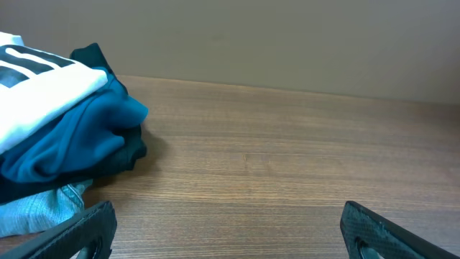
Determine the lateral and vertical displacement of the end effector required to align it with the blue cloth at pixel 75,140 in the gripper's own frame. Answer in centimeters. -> 15.6cm to the left, 4.1cm down
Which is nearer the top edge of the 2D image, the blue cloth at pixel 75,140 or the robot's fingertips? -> the blue cloth at pixel 75,140
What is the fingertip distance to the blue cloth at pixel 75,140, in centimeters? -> 21.0cm
